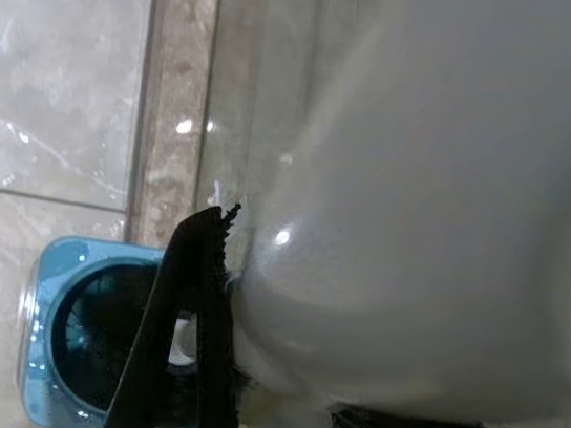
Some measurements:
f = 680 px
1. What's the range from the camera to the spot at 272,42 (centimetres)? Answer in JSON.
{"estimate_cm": 56}
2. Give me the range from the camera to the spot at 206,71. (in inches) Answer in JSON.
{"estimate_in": 20}
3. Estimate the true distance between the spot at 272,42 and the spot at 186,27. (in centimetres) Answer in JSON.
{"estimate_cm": 8}
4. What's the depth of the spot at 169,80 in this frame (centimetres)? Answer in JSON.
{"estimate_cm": 50}
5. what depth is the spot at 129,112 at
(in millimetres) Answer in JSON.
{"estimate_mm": 542}
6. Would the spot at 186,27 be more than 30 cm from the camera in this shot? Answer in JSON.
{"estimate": true}
